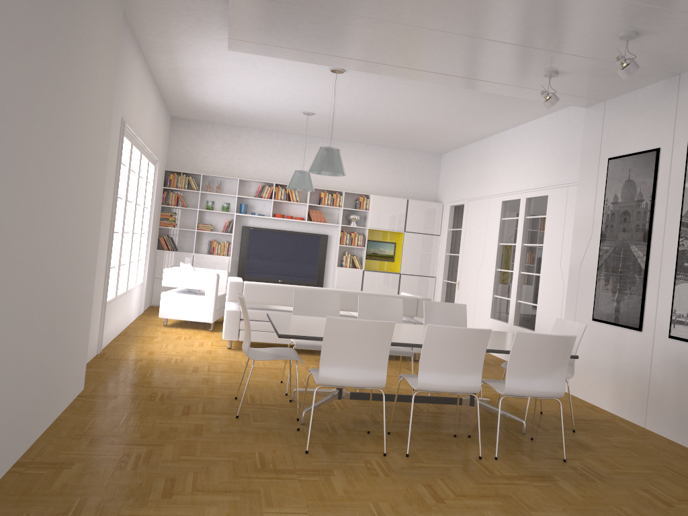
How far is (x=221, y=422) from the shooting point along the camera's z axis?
4442 mm

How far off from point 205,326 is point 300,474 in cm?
574

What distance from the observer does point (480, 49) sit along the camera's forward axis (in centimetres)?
545

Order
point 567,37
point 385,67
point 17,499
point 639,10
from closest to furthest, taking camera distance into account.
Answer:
point 17,499
point 639,10
point 567,37
point 385,67

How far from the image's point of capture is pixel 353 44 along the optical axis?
5.65m

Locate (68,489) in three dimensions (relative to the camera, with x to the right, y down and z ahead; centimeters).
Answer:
(-142, 126, 307)

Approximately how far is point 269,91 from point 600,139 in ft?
14.5

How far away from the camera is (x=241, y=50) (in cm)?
618

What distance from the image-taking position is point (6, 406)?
10.1 ft

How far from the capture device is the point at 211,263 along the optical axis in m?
11.0

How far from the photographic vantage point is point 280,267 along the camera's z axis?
1142 centimetres

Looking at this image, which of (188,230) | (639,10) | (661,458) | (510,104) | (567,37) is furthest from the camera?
(188,230)

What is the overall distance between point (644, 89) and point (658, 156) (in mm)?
793

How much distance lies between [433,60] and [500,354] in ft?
15.7

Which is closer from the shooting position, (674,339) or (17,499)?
(17,499)

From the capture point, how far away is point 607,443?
4.92 metres

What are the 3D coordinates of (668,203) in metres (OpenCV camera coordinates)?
(3.03, -0.39, 5.55)

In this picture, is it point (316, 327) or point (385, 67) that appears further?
point (385, 67)

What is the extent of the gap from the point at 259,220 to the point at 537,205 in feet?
17.4

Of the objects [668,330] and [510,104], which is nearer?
[668,330]

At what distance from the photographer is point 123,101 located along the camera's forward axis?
6.32 metres

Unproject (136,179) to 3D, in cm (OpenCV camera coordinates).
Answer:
(-275, -88, 788)

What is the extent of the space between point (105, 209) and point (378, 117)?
4.82 m
